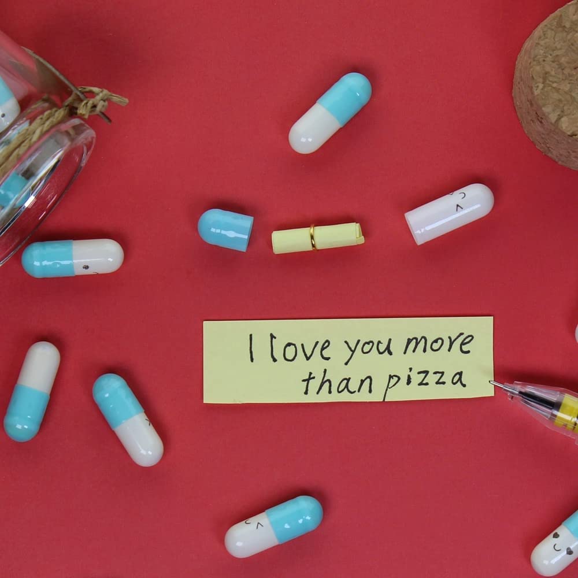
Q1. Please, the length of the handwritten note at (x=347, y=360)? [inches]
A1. Maybe 2.6 in.

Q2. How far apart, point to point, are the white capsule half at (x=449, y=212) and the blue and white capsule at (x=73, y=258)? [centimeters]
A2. ~8.4 cm

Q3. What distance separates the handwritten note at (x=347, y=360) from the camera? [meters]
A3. Maybe 0.209 m.

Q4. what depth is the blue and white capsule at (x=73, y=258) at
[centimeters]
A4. Somewhere near 20.3 cm.

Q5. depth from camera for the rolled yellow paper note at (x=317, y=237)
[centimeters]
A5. The depth is 20.3 cm.

